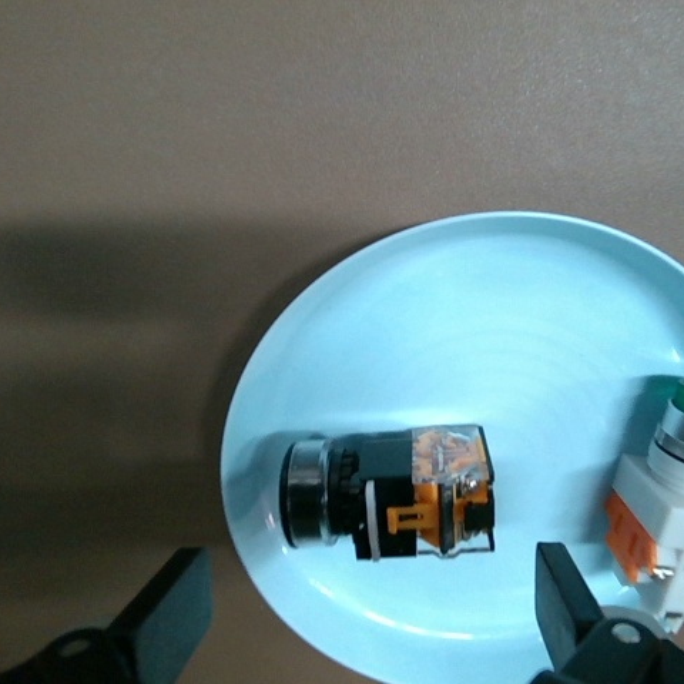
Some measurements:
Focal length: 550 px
Measured sideways from the fingers, the position of the light blue plate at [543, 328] is 54 millimetres to the right.
Counting only the direction the gripper points, the light blue plate is ahead of the jaw tips by 26 millimetres.
In this camera frame, the fingers aim at the light blue plate once they move up.
